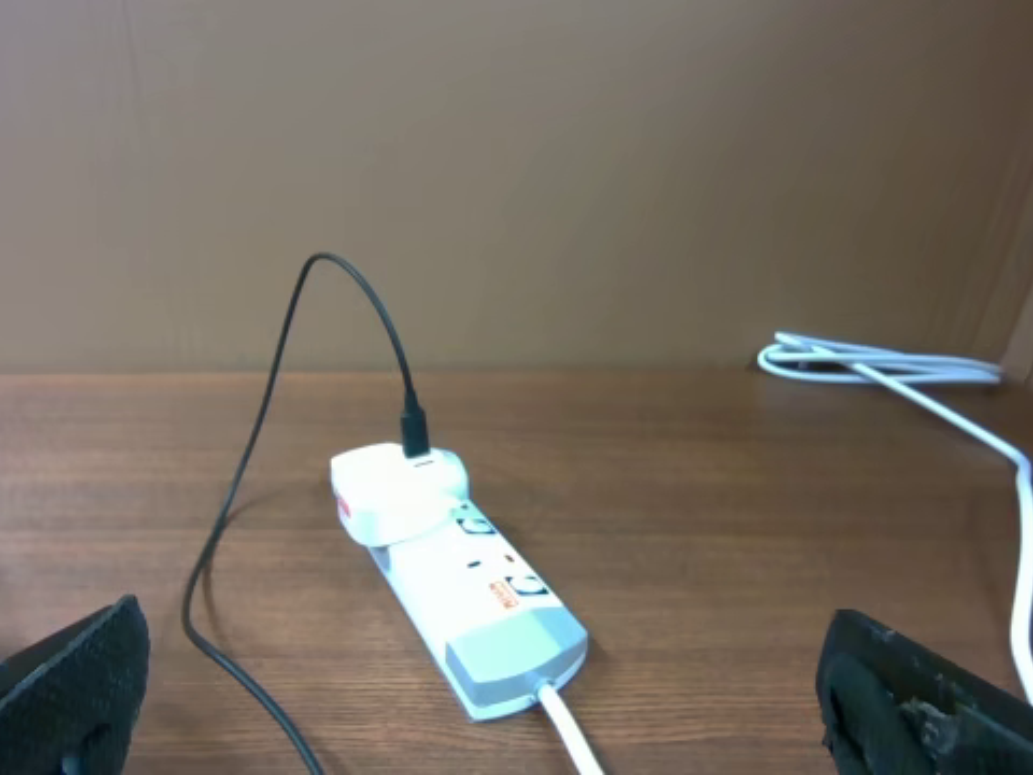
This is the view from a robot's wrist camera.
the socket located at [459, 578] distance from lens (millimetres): 350
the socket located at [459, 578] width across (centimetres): 6.6
